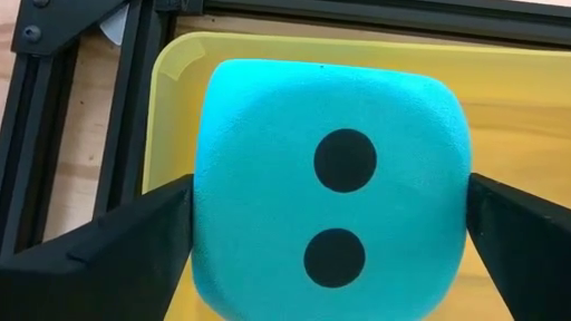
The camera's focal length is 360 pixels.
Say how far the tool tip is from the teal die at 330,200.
14mm.
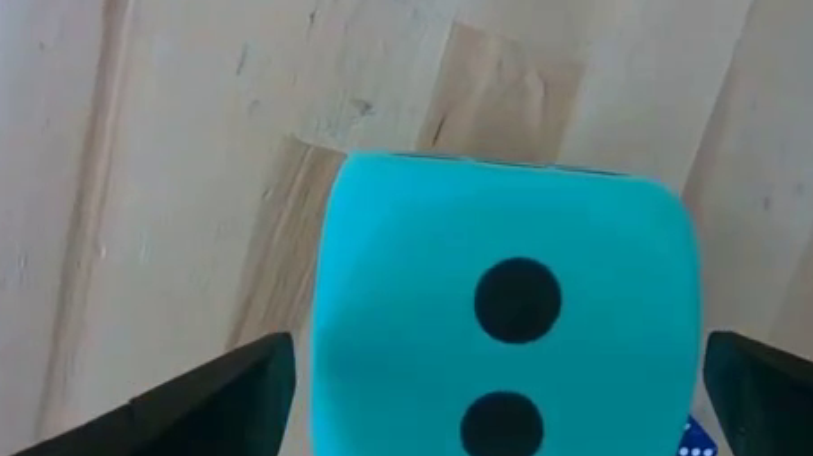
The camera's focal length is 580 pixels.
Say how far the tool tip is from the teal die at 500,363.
4mm.
